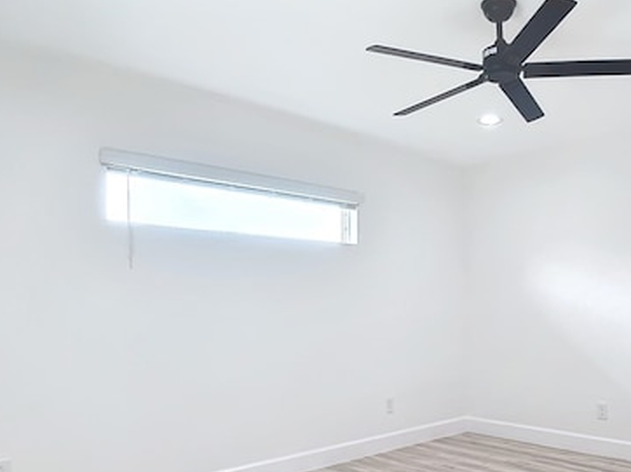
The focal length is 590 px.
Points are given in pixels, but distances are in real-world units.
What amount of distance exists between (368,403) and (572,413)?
63.0 inches

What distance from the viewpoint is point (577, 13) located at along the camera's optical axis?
249cm

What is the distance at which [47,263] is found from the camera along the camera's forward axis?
318cm

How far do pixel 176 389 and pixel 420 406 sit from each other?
2.16 metres

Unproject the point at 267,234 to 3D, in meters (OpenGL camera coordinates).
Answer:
(-0.29, 0.00, -3.97)

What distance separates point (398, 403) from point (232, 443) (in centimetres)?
149

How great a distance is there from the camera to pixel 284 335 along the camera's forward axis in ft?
13.0

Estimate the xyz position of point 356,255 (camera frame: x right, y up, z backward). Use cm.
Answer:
(32, -15, -444)

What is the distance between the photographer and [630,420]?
3.91m

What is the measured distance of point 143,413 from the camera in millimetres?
3357

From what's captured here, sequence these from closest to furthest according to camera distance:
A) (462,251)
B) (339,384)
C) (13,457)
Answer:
(13,457) → (339,384) → (462,251)

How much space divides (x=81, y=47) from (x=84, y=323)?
136cm

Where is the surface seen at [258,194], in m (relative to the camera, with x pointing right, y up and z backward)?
(-0.34, 0.26, -3.97)

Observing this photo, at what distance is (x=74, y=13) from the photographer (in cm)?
286

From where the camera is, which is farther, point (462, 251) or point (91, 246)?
point (462, 251)

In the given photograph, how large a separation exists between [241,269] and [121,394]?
3.32 ft

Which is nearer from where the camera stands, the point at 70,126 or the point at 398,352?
the point at 70,126

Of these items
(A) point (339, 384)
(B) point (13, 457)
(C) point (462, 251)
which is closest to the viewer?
(B) point (13, 457)

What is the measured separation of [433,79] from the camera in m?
3.33

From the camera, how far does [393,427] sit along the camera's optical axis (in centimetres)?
453

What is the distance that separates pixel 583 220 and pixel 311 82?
2.38m

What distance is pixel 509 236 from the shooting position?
489cm

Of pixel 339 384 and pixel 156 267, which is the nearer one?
pixel 156 267
